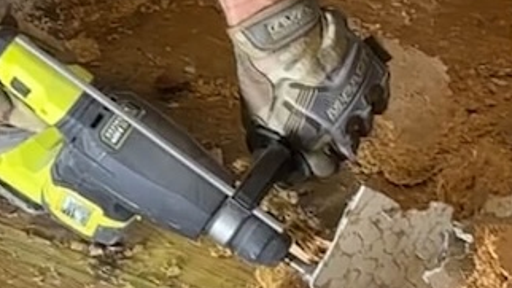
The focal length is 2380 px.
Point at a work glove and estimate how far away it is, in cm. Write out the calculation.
Location: (310, 81)
Endpoints: (271, 7), (349, 159)
Span in the image = √((349 − 271)² + (159 − 7)²) = 171 px
True span ≈ 14.0 cm
Distance from the camera = focal length × true span ÷ span in the image = 2380 × 14.0 ÷ 171 = 194.9 cm
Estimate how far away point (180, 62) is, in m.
2.15
